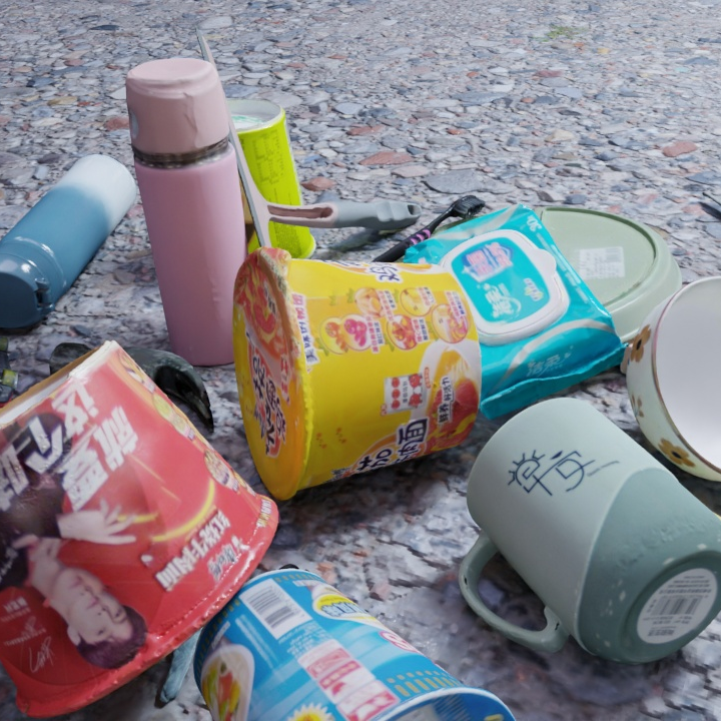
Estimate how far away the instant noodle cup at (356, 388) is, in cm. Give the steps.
Edge pixels: (277, 248), (277, 499)
True size across the line of sight ≈ 14.2 cm
Apparent size = 499 − 248 = 251 px
Focal length ≈ 920 px
Distance from the camera = focal length × true size ÷ apparent size = 920 × 14.2 ÷ 251 = 52.0 cm
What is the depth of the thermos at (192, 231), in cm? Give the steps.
Edge pixels: (167, 59), (220, 365)
True size across the line of sight ≈ 20.9 cm
Apparent size = √((220 − 167)² + (365 − 59)²) = 311 px
Distance from the camera = focal length × true size ÷ apparent size = 920 × 20.9 ÷ 311 = 61.8 cm
